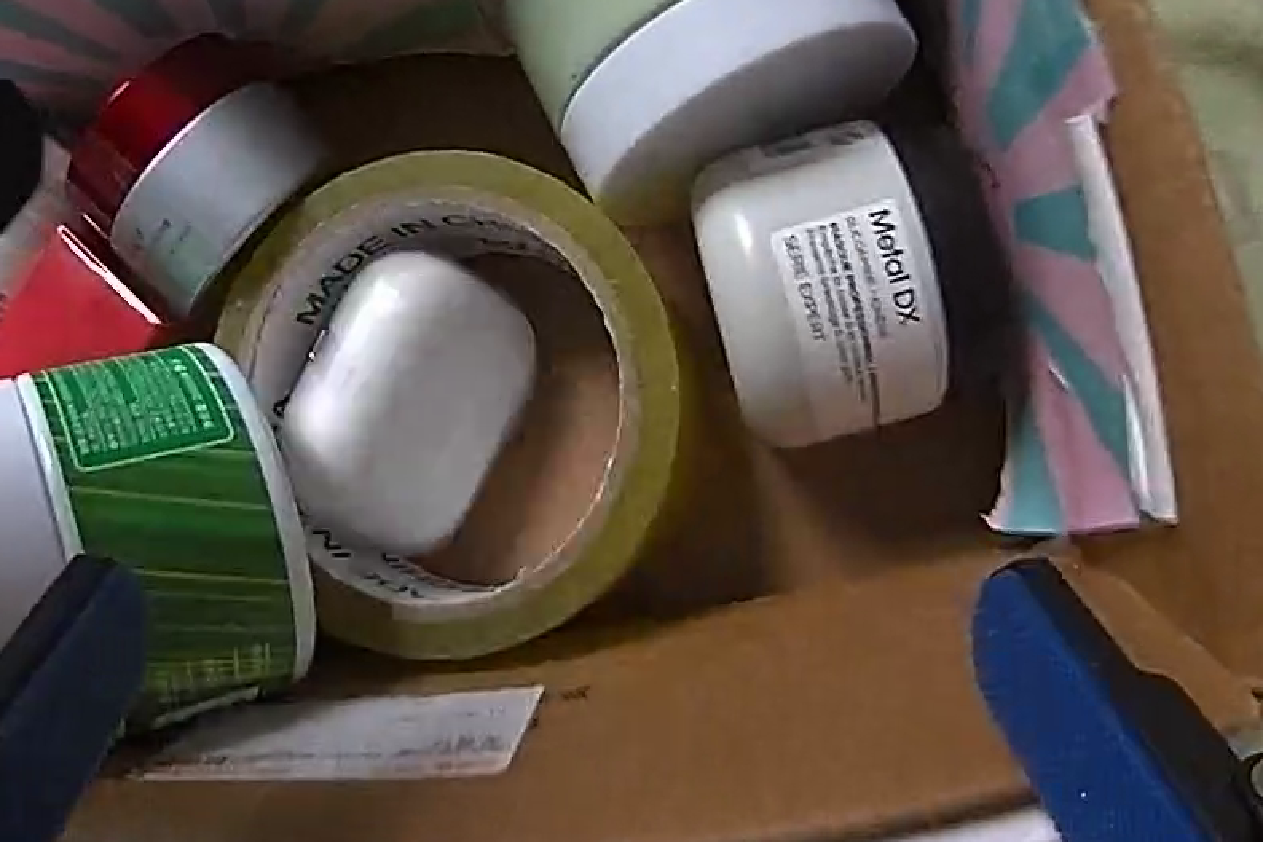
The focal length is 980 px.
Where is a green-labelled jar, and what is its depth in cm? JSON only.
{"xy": [139, 479], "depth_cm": 14.2}
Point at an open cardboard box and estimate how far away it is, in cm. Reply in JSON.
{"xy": [633, 750], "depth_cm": 12.3}
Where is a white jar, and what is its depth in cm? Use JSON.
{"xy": [825, 303], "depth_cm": 15.1}
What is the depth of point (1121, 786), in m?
0.072
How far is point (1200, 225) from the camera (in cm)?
10.0
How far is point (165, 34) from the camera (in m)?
0.206
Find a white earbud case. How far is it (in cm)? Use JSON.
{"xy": [410, 415], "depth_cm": 18.9}
